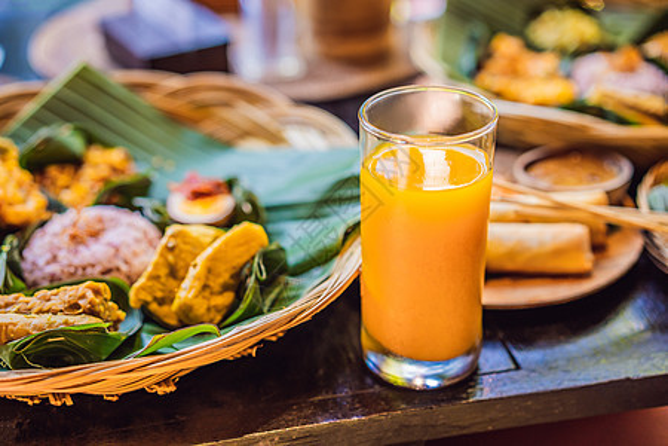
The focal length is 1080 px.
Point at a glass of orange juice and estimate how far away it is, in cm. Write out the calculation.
Position in the image: (425, 232)
Edges: (419, 387), (428, 86)
Span in the image = √((428 - 419)² + (387 - 86)²) = 301 px
Real span ≈ 14.7 cm
Depth = focal length × real span / span in the image = 1080 × 14.7 / 301 = 52.7 cm
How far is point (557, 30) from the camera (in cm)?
91.0
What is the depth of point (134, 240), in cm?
62.3
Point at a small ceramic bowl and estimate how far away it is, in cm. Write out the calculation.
Position in the image: (570, 150)
Edges: (514, 164), (631, 176)
Span in the image = √((631 - 514)² + (176 - 164)²) = 118 px
Real span ≈ 7.6 cm
Depth = focal length × real span / span in the image = 1080 × 7.6 / 118 = 69.6 cm
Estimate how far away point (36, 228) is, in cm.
63.9
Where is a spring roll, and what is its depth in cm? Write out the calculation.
Position in the image: (549, 217)
Edges: (490, 207), (606, 229)
Span in the image = √((606 - 490)² + (229 - 207)²) = 118 px
Real span ≈ 7.0 cm
Depth = focal length × real span / span in the image = 1080 × 7.0 / 118 = 64.1 cm
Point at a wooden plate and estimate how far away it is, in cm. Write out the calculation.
Position in the image: (561, 286)
Edges: (484, 306), (642, 250)
Span in the image = √((642 - 484)² + (306 - 250)²) = 168 px
Real span ≈ 9.3 cm
Depth = focal length × real span / span in the image = 1080 × 9.3 / 168 = 59.8 cm
